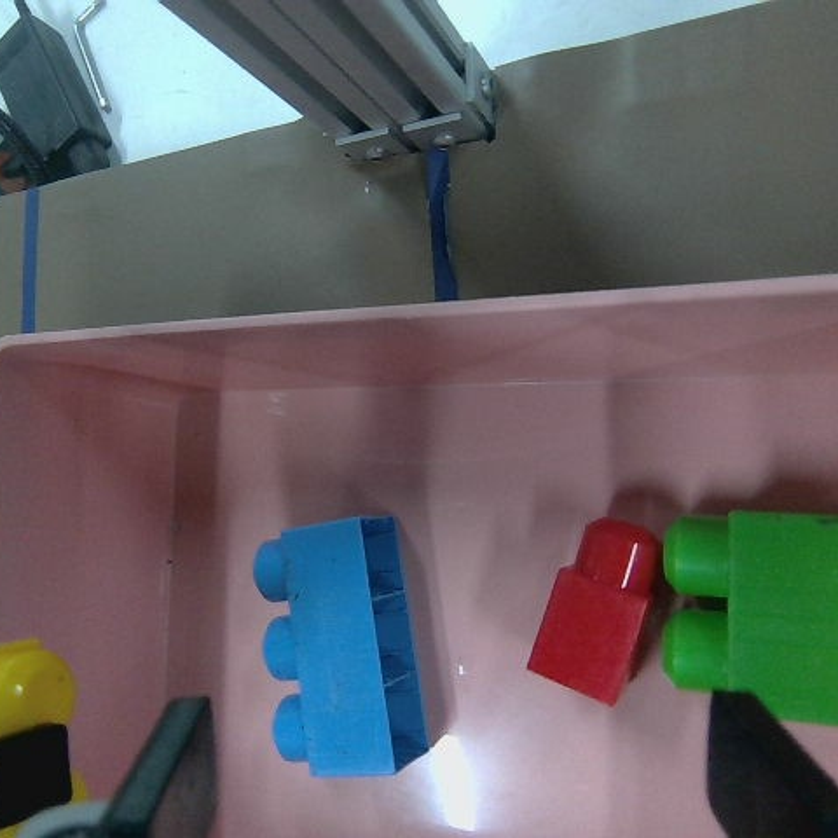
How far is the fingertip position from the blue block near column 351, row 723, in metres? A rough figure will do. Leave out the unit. 0.16
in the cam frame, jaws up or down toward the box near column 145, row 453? up
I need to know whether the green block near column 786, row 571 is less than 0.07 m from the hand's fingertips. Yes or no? no
